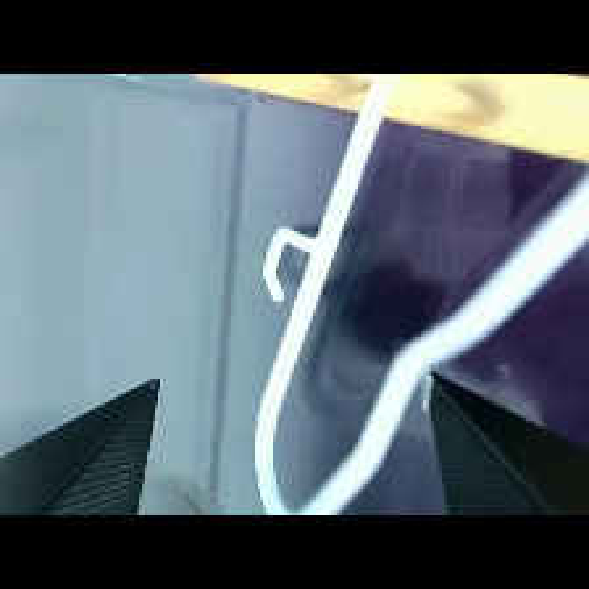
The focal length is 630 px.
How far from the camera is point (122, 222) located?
9.61 inches

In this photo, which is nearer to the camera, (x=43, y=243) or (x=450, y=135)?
(x=450, y=135)

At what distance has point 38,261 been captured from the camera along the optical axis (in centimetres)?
26.6

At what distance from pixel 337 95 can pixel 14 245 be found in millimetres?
154

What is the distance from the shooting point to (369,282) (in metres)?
0.206

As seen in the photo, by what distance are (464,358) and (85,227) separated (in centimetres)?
15.3

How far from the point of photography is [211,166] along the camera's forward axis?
0.732ft

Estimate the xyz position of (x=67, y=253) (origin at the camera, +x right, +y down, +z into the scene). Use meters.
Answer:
(-0.085, -0.021, 0.258)

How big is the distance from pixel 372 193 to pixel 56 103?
0.432ft

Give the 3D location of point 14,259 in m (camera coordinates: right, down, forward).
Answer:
(-0.112, -0.020, 0.271)

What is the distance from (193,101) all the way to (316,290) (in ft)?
0.260

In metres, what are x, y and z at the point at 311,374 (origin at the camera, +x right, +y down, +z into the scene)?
(0.013, 0.025, 0.221)

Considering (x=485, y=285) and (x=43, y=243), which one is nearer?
(x=485, y=285)

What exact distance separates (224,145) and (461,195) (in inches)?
3.24

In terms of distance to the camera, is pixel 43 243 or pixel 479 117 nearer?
pixel 479 117

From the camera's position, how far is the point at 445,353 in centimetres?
20.0

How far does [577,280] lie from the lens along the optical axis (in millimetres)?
181

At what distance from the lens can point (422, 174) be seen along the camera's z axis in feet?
0.631

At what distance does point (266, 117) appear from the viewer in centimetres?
21.0

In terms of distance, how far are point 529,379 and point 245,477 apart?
0.110 meters

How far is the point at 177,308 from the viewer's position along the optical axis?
0.241 m
